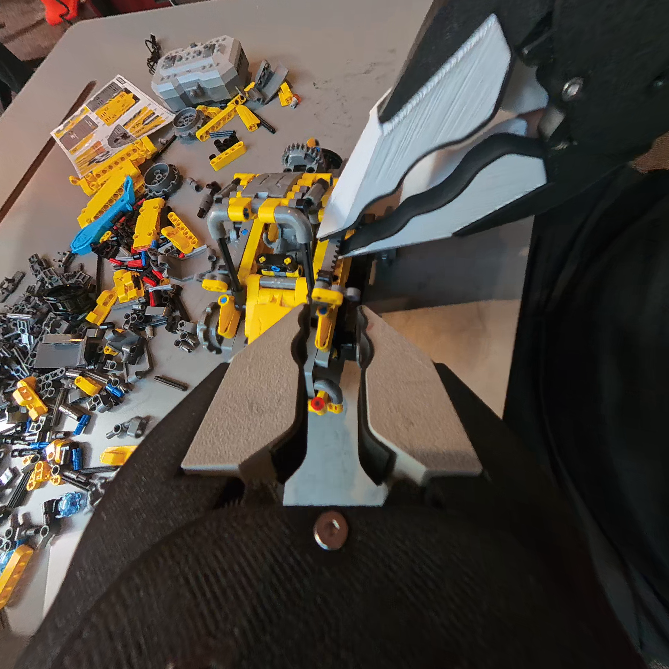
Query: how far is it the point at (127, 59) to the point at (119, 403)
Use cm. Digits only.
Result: 50.9
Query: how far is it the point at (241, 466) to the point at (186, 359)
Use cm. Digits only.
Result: 19.4
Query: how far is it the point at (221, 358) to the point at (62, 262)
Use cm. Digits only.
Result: 22.4
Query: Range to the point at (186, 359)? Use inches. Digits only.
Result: 9.0
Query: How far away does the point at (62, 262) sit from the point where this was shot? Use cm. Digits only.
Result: 29.1
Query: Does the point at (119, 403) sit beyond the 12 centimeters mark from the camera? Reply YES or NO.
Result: YES
